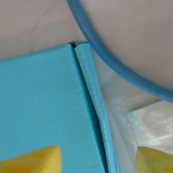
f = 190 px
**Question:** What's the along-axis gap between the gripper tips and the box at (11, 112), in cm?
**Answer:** Approx. 6 cm.

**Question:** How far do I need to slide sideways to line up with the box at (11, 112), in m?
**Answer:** 0.07 m to the left.

